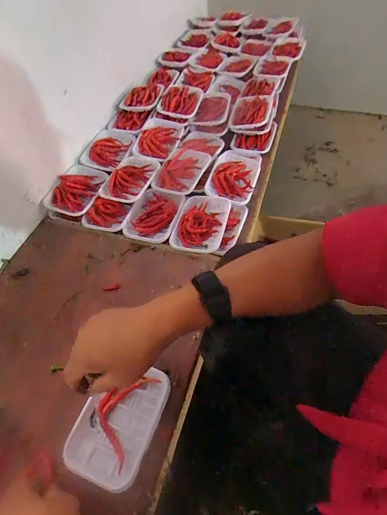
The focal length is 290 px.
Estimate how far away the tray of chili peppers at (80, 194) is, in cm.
62.1
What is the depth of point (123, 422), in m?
0.363
